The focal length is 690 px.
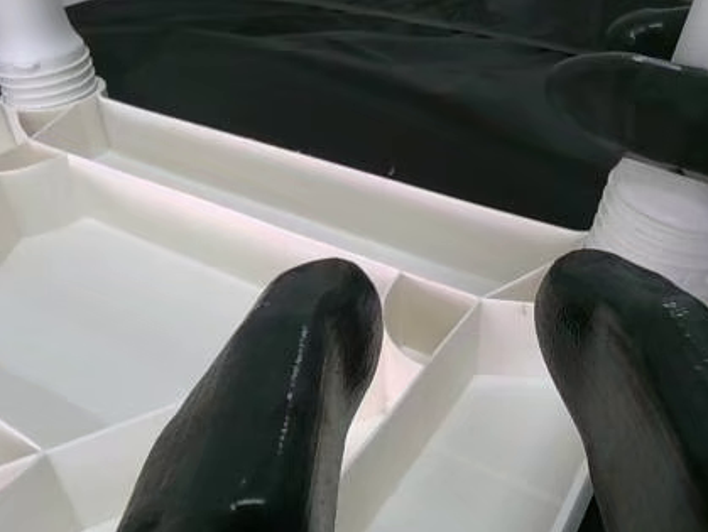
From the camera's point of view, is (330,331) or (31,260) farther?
(31,260)

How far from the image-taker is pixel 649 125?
0.602 ft

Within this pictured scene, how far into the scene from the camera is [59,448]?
0.624 feet

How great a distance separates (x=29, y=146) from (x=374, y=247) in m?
0.174

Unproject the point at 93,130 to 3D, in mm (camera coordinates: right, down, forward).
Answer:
(-136, -71, 368)

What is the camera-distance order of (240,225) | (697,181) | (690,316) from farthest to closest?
(240,225) > (697,181) > (690,316)

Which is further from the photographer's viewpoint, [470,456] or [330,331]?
[470,456]

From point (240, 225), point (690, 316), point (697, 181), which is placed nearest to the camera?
point (690, 316)

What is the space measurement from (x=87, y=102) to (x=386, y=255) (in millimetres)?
179

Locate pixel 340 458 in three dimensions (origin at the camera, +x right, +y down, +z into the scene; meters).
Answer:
(-0.001, 0.023, 0.081)

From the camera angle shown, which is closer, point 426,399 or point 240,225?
point 426,399

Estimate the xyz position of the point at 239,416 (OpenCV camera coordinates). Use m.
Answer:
(-0.010, 0.014, 0.065)

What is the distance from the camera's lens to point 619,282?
8.1cm

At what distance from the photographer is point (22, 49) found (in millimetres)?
337

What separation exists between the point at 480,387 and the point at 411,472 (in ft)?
0.131

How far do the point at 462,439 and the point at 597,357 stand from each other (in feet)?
0.486

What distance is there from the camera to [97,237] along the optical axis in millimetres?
335

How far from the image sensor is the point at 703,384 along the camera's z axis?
6.2 centimetres

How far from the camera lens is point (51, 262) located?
12.62 inches

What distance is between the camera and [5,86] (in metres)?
0.345

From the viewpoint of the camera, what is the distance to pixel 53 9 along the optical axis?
0.341 metres

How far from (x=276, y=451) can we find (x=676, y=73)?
0.524 ft
